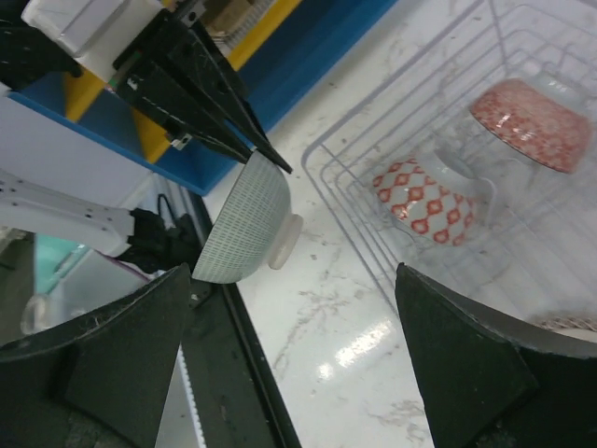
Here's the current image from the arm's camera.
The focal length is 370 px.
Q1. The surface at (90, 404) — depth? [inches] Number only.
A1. 3.1

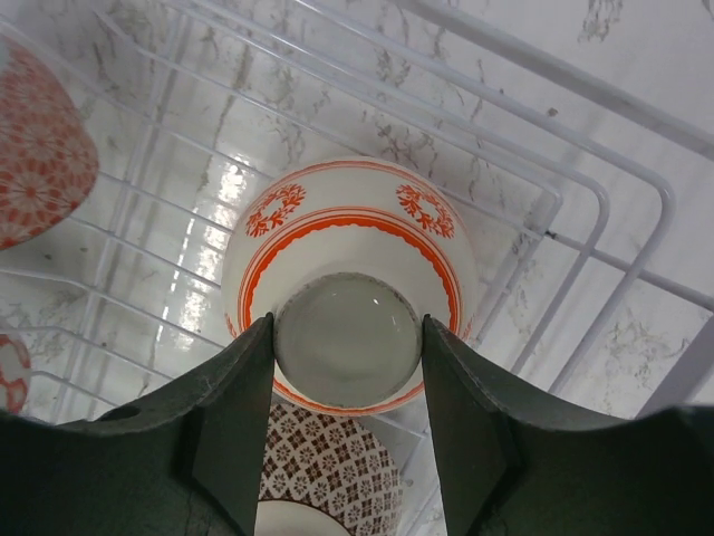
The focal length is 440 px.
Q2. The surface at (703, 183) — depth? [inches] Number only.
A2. 8.2

